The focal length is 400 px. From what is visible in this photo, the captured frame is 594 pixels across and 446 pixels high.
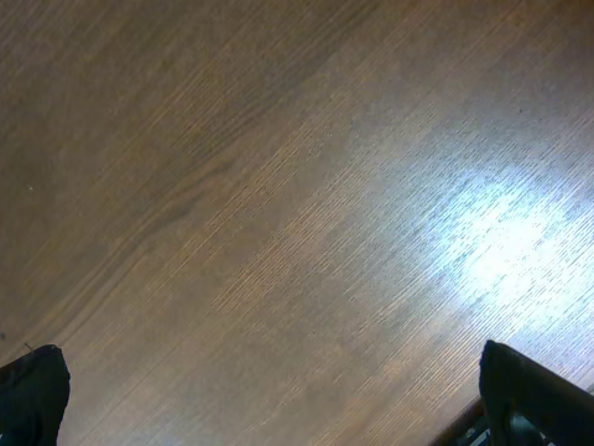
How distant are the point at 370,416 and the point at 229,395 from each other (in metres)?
0.130

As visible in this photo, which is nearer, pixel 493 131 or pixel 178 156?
pixel 178 156

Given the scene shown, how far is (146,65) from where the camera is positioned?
0.304 m

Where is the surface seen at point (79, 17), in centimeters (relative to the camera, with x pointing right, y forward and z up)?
(-16.8, 29.3, 15.9)

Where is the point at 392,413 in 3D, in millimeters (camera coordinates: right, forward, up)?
(86, 375, -173)

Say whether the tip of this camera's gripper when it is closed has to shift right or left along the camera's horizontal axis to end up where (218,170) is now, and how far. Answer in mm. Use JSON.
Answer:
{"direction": "left", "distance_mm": 55}

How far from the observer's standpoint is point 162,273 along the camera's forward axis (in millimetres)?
330

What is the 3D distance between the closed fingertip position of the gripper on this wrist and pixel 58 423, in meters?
0.048

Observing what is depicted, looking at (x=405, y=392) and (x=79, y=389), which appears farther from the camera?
(x=405, y=392)

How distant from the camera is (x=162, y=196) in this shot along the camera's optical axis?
1.052ft

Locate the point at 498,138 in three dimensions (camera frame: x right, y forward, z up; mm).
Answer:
(166, 349, 70)

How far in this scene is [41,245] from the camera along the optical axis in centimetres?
31.4

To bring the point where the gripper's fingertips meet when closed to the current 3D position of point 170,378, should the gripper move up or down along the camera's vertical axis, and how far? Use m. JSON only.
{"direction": "down", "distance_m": 0.102}

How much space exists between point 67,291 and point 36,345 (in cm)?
5.6

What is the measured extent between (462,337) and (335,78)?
25.1cm

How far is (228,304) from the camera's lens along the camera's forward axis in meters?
0.341

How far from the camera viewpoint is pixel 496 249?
363mm

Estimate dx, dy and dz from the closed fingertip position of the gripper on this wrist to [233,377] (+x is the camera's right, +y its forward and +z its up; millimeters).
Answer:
(-48, 257, -102)

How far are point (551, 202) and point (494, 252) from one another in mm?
63

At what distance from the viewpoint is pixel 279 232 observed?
1.107 ft

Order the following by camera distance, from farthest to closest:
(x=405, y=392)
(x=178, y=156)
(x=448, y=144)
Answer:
(x=405, y=392)
(x=448, y=144)
(x=178, y=156)

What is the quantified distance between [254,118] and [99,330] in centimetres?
22.2

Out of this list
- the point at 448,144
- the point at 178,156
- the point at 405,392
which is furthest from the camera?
the point at 405,392

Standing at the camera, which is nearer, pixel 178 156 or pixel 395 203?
pixel 178 156

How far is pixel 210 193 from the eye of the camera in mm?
325

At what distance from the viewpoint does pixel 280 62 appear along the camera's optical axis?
0.318 m

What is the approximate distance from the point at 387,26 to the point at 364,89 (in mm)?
52
